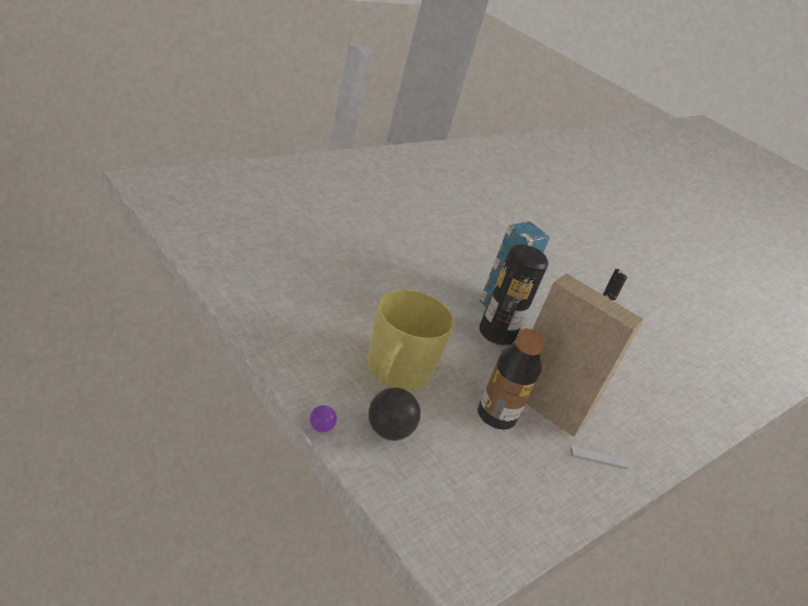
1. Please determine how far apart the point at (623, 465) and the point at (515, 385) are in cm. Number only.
17
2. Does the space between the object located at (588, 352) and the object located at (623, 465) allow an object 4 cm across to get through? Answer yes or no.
no
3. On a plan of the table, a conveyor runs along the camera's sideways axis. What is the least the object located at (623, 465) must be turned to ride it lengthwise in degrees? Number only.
4
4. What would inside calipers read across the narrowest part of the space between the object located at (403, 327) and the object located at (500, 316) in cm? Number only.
10
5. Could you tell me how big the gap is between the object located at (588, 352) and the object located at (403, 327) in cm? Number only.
9
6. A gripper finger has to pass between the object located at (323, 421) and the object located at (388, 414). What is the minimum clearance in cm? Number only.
3
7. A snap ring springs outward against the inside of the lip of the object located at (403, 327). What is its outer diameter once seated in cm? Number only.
9
